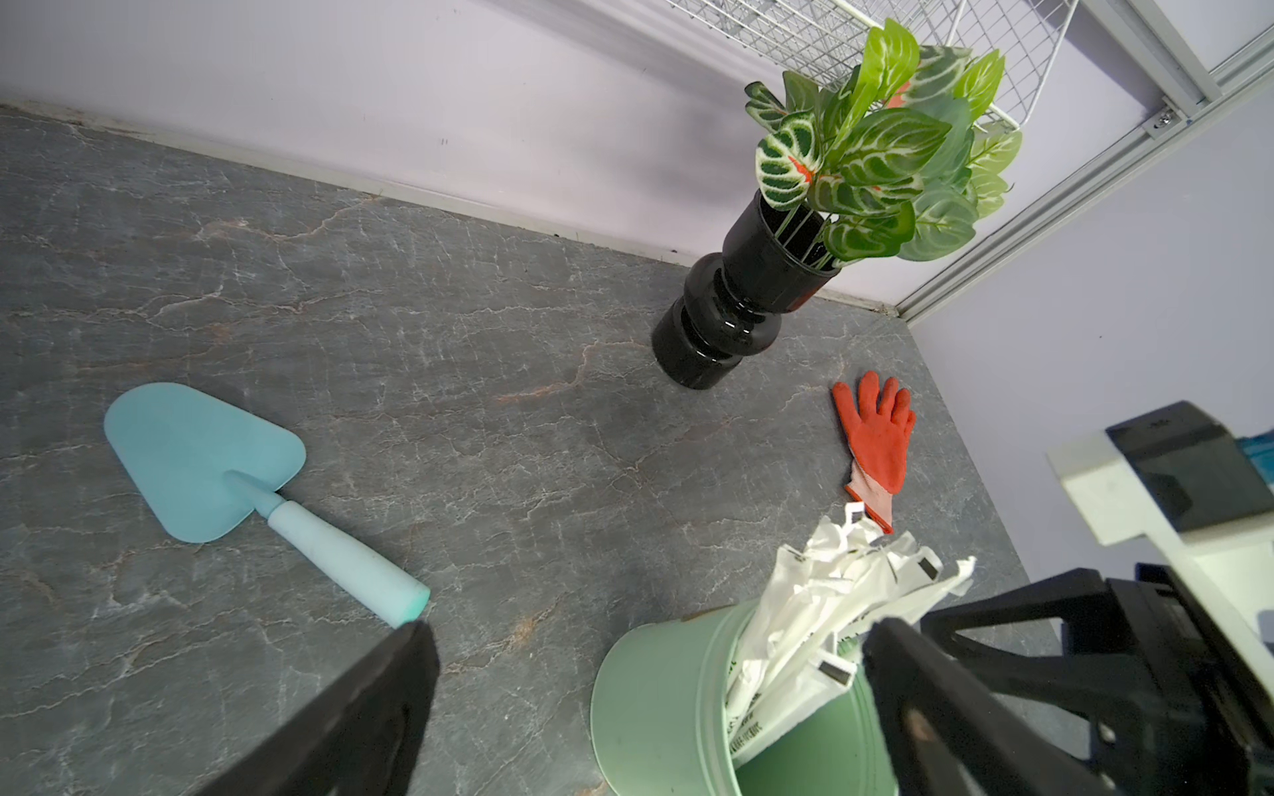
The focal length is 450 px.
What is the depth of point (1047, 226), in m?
0.655
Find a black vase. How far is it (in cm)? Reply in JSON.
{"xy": [750, 283], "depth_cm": 36.1}
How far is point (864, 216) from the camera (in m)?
0.254
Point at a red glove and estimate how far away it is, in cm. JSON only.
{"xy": [878, 426], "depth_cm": 58.2}
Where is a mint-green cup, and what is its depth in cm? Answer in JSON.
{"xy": [661, 747], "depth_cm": 22.4}
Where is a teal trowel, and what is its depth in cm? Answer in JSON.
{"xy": [206, 457], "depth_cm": 26.7}
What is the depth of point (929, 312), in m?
0.787
